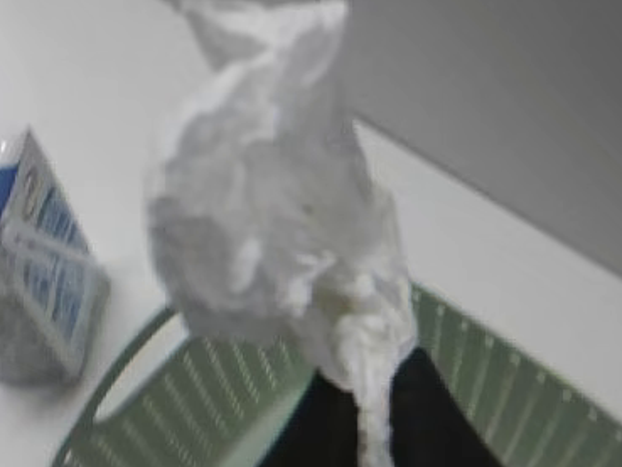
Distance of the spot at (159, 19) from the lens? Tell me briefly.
Looks like 0.525 meters.

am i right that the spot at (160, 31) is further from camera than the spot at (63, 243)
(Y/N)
Y

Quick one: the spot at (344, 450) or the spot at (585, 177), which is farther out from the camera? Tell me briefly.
It would be the spot at (585, 177).

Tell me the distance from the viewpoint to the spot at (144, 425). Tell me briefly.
I'd estimate 0.325 meters.

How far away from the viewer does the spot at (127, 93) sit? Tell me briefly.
About 0.490 meters from the camera.

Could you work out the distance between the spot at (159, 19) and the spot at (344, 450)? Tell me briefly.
It's about 0.472 meters.

